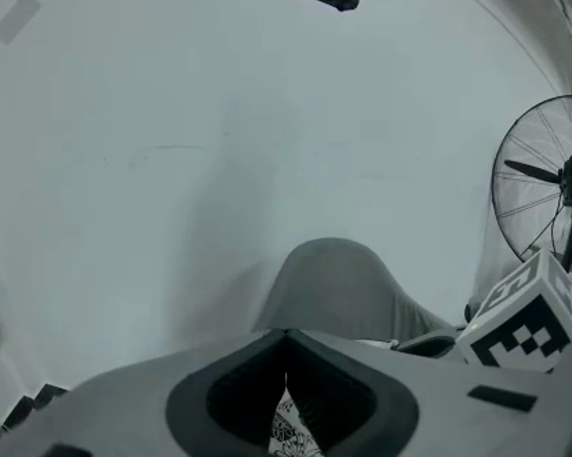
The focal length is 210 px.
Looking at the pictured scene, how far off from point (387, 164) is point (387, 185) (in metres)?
0.066

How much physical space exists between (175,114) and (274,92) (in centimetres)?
26.3

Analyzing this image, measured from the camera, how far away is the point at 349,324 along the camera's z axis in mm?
532

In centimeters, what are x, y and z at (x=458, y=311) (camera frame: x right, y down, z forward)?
(85.6, 41.4, 82.4)

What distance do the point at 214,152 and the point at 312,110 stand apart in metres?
0.286

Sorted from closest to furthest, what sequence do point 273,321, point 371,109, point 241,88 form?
point 273,321 < point 241,88 < point 371,109

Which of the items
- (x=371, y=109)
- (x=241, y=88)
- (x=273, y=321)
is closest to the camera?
(x=273, y=321)

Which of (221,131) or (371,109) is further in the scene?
(371,109)

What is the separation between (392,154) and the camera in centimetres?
60.4

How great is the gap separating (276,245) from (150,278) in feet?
1.207

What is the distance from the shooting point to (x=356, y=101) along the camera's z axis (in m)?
0.547

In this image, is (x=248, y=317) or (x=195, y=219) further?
(x=248, y=317)

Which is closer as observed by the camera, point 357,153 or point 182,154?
point 182,154

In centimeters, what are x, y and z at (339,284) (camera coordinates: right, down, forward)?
(13.9, 14.5, 52.1)

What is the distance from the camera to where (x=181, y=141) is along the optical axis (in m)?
0.470

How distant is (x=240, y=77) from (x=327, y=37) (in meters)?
0.301

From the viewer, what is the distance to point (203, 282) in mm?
551

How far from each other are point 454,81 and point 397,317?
3.064ft

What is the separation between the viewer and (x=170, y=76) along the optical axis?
42.7 cm

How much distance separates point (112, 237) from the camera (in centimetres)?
47.0

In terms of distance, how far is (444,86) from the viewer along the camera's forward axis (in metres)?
0.604

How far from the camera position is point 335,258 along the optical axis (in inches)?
20.65

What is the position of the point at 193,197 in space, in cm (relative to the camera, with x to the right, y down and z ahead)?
(-23.6, -8.0, 50.4)
